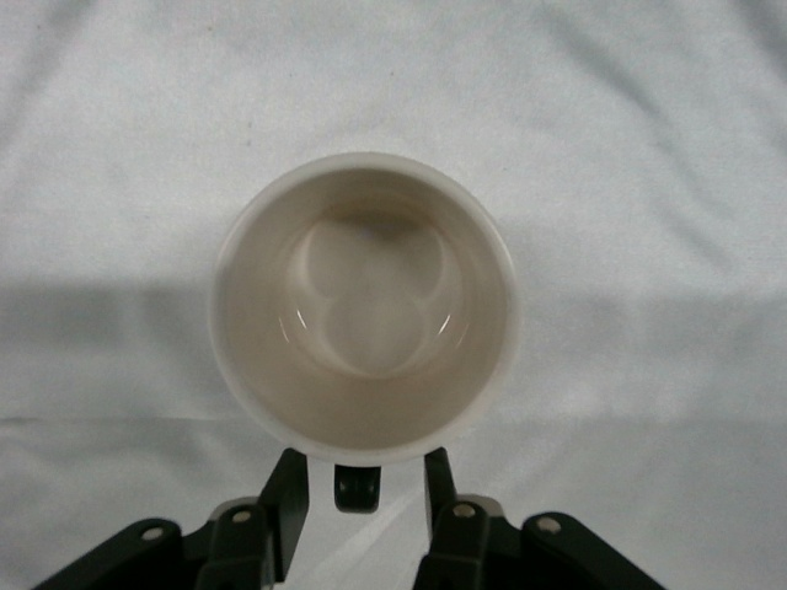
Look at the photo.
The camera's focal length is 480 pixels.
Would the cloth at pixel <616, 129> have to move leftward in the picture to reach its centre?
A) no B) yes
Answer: B
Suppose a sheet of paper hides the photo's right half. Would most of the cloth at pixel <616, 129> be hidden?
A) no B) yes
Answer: B
